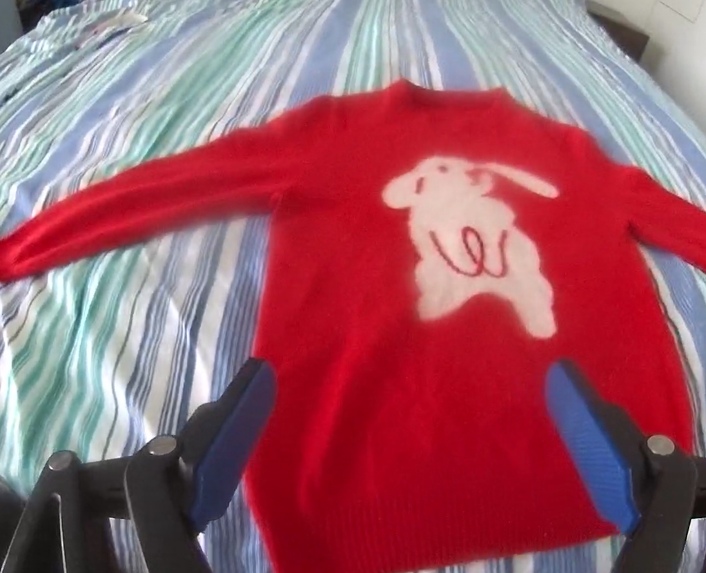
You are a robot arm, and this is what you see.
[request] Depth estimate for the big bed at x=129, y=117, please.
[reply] It's 0.423 metres away.
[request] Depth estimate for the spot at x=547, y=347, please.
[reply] It's 0.269 metres away.
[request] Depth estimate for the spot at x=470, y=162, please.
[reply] It's 0.397 metres away.
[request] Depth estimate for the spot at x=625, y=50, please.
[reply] It's 1.202 metres away.
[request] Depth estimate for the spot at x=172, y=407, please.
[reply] It's 0.236 metres away.
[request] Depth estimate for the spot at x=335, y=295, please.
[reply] It's 0.293 metres away.
